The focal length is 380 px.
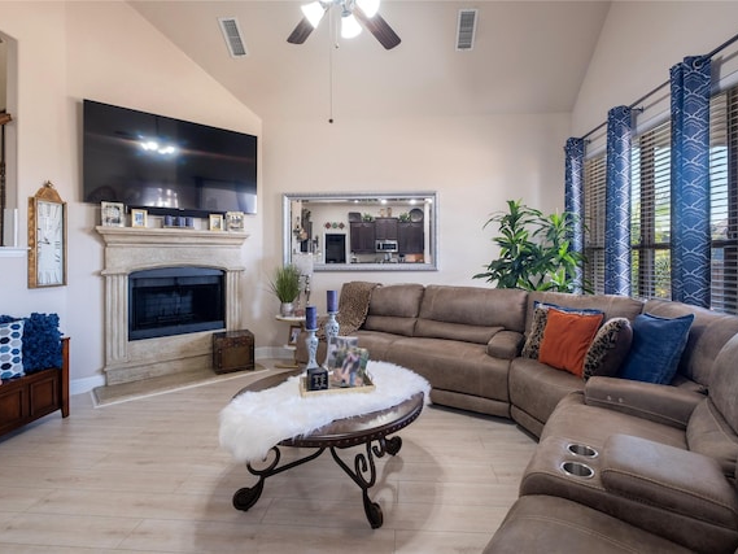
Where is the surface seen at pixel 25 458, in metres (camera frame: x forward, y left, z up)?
(2.47, 2.18, -1.15)

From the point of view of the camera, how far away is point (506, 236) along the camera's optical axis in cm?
410

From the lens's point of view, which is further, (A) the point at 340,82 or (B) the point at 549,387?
(A) the point at 340,82

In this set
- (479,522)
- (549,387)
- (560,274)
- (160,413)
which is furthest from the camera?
(560,274)

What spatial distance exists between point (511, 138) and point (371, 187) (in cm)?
179

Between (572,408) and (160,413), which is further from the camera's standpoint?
(160,413)

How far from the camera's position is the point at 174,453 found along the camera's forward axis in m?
2.50

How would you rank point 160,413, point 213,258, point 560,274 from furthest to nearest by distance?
point 213,258, point 560,274, point 160,413

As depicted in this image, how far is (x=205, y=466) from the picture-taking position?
7.68 ft

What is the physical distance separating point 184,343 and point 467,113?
13.9ft

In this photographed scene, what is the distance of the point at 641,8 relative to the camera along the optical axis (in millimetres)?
3023

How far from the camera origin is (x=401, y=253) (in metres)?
4.71

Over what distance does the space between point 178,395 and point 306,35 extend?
3.29 meters

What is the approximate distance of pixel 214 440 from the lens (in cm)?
268

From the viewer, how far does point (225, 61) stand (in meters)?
4.20

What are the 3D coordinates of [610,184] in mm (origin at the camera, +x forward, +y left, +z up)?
(3275, -2141, 817)

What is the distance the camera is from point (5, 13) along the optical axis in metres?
3.16

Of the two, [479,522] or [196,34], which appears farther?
[196,34]

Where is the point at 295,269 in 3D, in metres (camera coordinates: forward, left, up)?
(4.62, 0.89, 0.10)

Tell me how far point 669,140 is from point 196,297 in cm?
487

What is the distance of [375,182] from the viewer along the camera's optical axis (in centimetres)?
471

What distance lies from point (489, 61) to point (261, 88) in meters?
2.58

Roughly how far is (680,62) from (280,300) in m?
4.24
